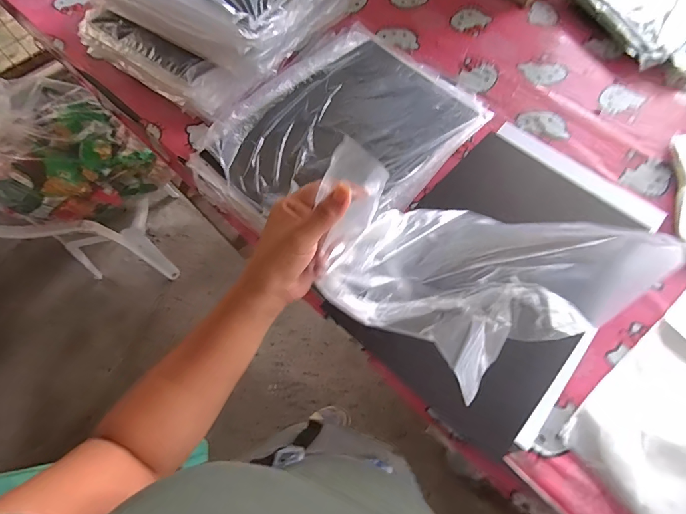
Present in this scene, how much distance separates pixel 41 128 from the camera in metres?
0.962

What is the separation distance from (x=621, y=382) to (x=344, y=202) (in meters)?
0.417

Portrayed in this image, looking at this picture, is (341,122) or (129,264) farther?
(129,264)

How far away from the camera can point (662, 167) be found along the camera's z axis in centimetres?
60.8

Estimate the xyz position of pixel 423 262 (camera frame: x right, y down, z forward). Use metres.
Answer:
(0.086, 0.006, 0.411)

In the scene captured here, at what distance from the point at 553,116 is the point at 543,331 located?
0.490 metres

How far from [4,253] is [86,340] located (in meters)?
0.520

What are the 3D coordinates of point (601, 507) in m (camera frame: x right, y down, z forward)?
(0.275, 0.266, 0.415)

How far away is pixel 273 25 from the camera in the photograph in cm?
56.3

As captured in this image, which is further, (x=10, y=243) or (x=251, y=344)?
(x=10, y=243)

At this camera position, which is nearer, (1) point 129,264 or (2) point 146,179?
(2) point 146,179

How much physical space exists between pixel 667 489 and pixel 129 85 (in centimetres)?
95.8

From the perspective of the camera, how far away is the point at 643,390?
17.91 inches

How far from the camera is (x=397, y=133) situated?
0.607 metres

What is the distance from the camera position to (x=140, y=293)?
1.514 m

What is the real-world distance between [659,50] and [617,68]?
6.3 cm

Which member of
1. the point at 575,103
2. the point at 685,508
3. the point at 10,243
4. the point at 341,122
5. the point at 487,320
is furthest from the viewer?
the point at 10,243

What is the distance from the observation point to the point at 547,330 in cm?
32.7

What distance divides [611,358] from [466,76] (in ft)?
1.699

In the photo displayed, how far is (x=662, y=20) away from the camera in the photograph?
0.706 m

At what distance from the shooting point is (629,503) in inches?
16.30

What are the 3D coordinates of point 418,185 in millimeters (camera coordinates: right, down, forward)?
(114, -108, 576)

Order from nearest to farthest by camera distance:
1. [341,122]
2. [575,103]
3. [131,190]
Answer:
[341,122]
[575,103]
[131,190]
